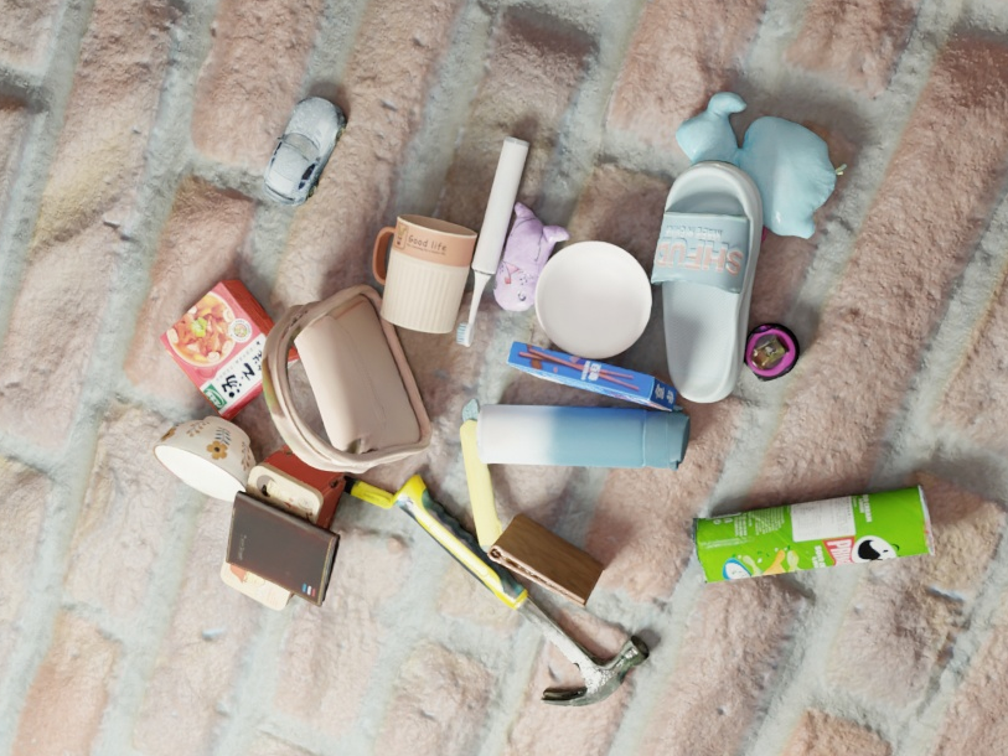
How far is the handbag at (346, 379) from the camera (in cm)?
113.8
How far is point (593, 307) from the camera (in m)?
1.129
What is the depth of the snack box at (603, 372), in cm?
114.8
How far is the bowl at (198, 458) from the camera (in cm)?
125.9
